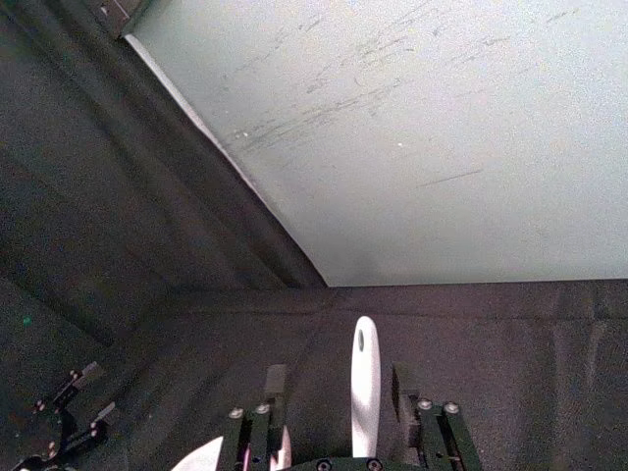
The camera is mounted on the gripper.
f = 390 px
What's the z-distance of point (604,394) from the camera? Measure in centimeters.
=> It's about 25.2 centimeters away.
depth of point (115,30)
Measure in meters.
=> I'd say 0.752 meters.
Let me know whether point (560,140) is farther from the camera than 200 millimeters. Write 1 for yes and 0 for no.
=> 1
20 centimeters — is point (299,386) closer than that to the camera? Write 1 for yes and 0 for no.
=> 0
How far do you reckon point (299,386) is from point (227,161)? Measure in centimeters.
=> They're about 61.1 centimeters apart.
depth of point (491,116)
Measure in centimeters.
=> Estimated at 56.3 centimeters.
